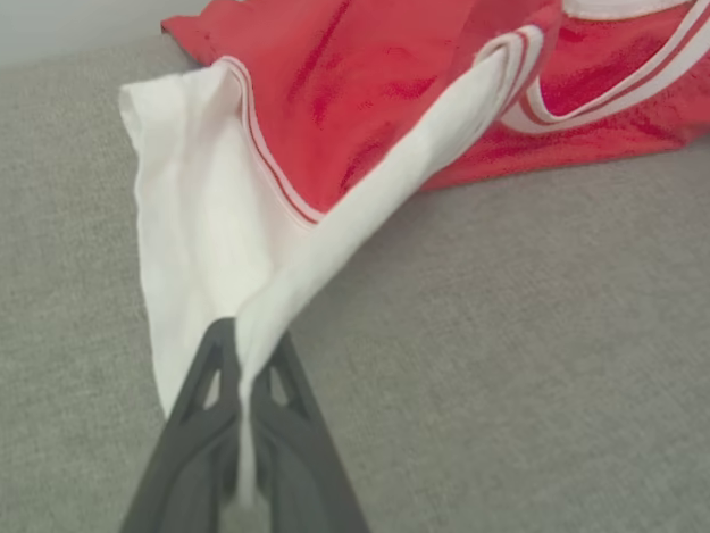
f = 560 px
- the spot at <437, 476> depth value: 16.8 centimeters
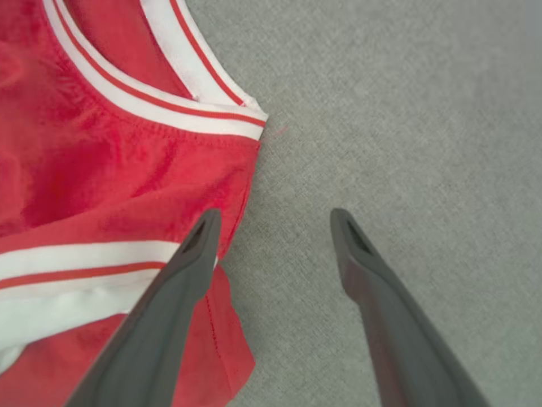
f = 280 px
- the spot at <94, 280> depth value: 10.5 centimeters
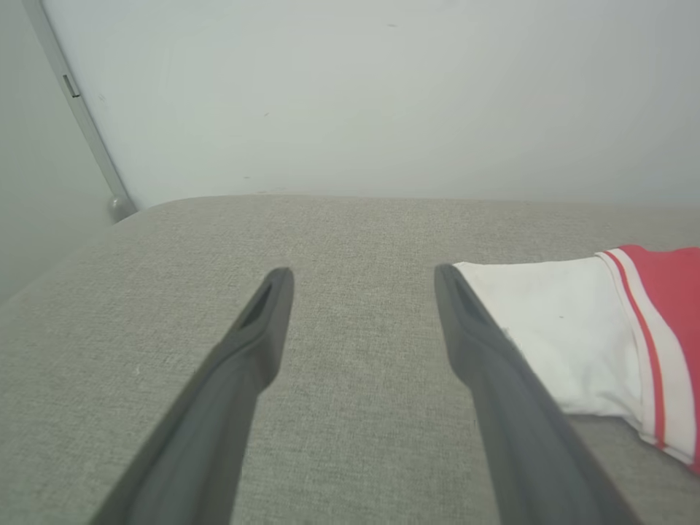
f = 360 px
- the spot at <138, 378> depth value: 21.7 centimeters
